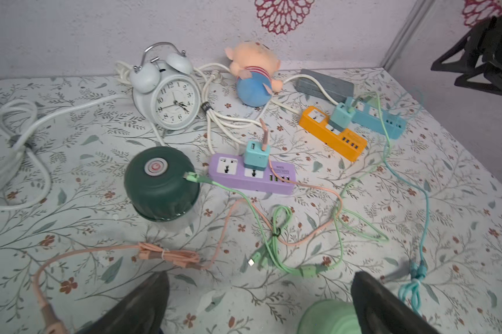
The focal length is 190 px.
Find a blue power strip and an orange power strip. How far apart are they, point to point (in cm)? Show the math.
Blue power strip: at (366, 117), depth ≈ 49.5 cm
Orange power strip: at (346, 142), depth ≈ 43.2 cm
Offset across the image ≈ 10.3 cm
Depth offset = 49.5 - 43.2 = 6.3 cm
Total distance = sqrt(offset across the image^2 + depth offset^2) = sqrt(10.3^2 + 6.3^2) = 12.1 cm
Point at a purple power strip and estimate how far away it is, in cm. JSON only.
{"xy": [229, 172], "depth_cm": 34.1}
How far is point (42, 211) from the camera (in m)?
0.29
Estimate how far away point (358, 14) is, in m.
0.59
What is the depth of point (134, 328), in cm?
7.2
